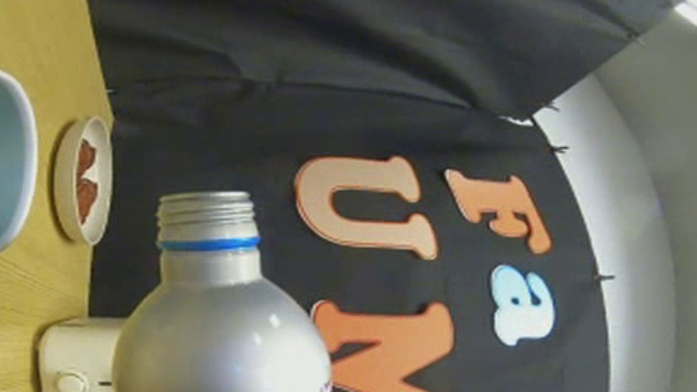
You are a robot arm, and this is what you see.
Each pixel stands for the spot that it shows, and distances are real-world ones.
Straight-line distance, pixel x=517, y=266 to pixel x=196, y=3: 93.7 cm.
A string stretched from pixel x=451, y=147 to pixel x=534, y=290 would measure 44.8 cm.
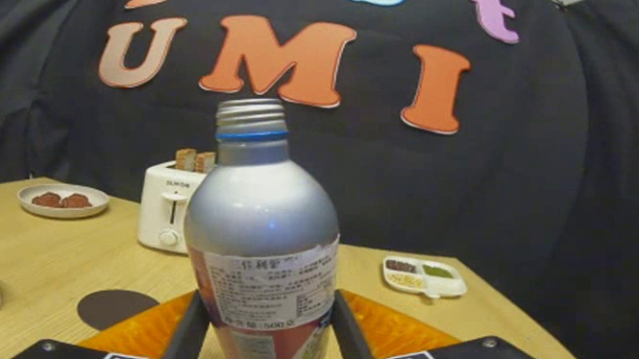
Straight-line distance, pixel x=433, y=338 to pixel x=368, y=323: 3.0 cm.
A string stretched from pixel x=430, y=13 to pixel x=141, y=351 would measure 104.9 cm.
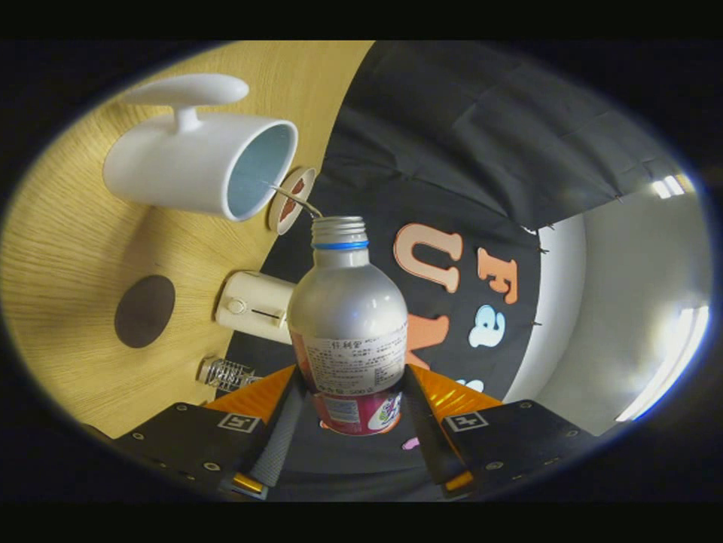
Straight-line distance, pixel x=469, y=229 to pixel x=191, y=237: 100.5 cm.
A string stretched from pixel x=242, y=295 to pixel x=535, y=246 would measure 128.7 cm.
